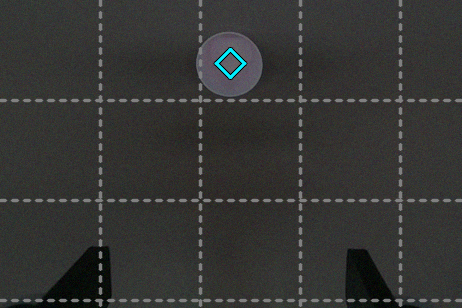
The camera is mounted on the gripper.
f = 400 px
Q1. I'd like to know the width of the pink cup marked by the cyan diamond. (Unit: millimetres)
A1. 81

